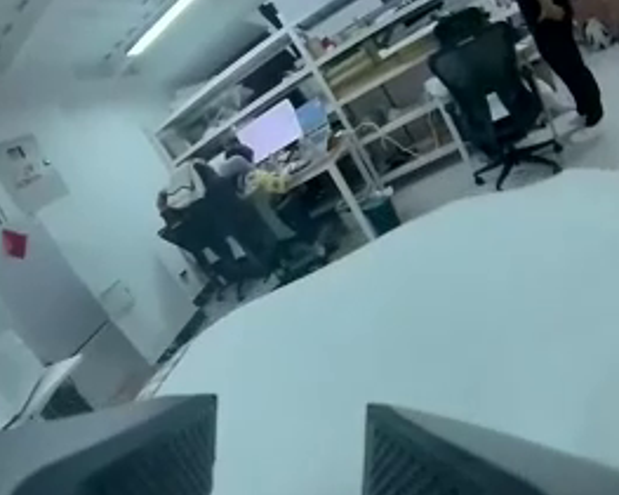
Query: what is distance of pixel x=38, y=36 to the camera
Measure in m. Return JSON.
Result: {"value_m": 2.29}
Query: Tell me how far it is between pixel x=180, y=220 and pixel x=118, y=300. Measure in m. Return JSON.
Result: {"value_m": 0.80}
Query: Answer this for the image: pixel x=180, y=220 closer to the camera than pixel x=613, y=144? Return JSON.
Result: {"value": false}
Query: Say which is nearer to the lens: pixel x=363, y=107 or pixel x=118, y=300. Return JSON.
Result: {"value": "pixel x=118, y=300"}
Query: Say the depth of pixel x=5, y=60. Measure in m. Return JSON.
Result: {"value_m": 2.11}
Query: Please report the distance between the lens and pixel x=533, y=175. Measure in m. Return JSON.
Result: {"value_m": 2.15}
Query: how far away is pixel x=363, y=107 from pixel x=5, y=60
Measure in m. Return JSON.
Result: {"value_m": 4.03}
